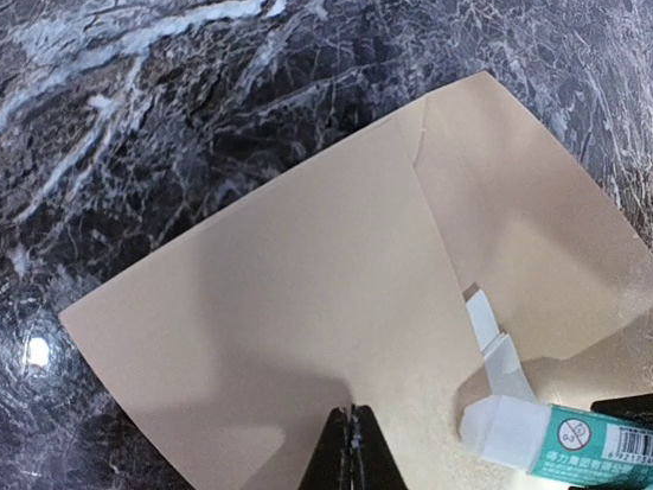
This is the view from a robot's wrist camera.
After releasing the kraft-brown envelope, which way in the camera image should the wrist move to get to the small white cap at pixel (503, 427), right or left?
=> Right
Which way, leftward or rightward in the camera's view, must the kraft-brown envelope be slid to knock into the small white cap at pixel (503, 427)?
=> Rightward
